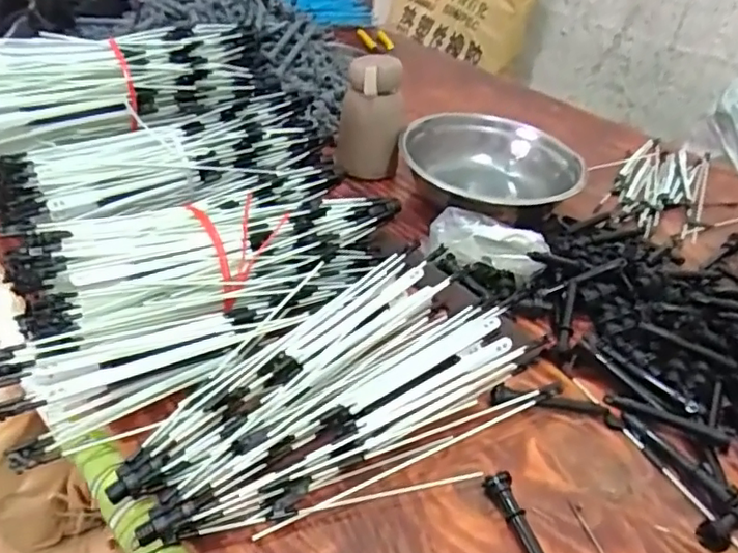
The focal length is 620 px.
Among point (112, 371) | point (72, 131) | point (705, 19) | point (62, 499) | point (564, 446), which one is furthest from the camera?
point (705, 19)

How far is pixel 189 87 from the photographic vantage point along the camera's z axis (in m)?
0.640

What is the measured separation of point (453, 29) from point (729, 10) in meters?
0.839

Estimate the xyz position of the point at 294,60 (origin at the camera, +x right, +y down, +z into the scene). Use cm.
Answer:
(-11.6, -33.9, 96.6)

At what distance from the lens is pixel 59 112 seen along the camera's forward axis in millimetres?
583

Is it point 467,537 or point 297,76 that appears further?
point 297,76

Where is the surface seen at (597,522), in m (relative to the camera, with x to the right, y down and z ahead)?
(0.161, 0.174, 0.439)

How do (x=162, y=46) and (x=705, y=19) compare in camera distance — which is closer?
(x=162, y=46)

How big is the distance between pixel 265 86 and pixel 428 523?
478 mm

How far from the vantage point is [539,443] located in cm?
48.6

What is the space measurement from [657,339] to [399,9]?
2101 mm

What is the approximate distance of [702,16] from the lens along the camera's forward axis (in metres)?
1.735

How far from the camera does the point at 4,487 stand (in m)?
0.764

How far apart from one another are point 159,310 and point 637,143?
818 millimetres

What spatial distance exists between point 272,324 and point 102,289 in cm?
13.2

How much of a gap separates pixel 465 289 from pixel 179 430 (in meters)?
0.320

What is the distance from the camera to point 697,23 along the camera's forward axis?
1750 mm

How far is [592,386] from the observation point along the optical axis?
545 millimetres

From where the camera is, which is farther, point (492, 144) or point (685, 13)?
point (685, 13)

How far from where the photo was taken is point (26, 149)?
57.0 centimetres

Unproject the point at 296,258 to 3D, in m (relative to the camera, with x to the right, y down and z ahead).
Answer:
(-0.065, -0.016, 0.553)

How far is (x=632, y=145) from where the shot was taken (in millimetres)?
989

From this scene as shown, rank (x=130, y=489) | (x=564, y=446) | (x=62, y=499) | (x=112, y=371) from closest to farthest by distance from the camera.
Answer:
1. (x=130, y=489)
2. (x=112, y=371)
3. (x=564, y=446)
4. (x=62, y=499)
